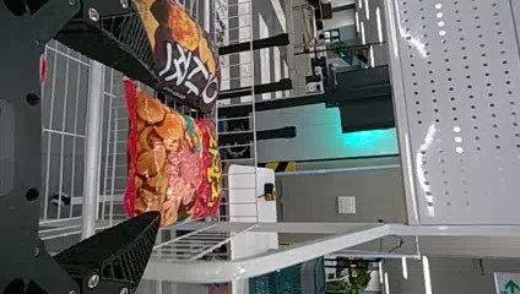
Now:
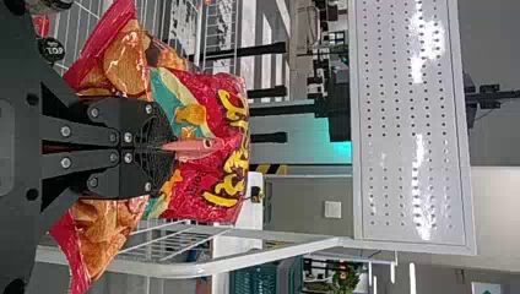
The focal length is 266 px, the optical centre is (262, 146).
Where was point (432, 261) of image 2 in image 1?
[456, 252]
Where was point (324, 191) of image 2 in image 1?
[337, 186]
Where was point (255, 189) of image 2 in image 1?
[269, 186]
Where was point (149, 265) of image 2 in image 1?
[178, 266]
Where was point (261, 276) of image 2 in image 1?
[284, 277]
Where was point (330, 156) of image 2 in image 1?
[342, 149]
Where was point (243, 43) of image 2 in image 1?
[241, 40]
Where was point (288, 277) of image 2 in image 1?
[313, 277]
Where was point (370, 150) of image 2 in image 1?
[420, 119]
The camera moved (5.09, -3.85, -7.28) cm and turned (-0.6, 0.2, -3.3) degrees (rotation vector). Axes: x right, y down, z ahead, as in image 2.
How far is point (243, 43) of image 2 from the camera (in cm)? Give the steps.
Same point in image 1: (241, 40)
Lens distortion: small
With the camera's turn undone = (241, 40) rotated by (0.6, -0.2, 3.3) degrees = (246, 36)
Shift in y = 36 - 43 = -7 px, too small to triangulate
Depth by eye ≈ 372.0 cm
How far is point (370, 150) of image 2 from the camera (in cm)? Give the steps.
Same point in image 1: (420, 119)
Lens distortion: small
With the camera's turn undone = (420, 119) rotated by (0.6, -0.2, 3.3) degrees = (420, 125)
Shift in x = 420 - 370 = 50 px
Pixels from centre = 420 - 262 = 158 px
Depth = (focal length · move right - pixels from centre · move ahead) / shift = (266 · 5.09 - 158 · (-7.28)) / 50 = (1353.94 - (-1150.24)) / 50 = 2504.18 / 50 = 50.1 cm
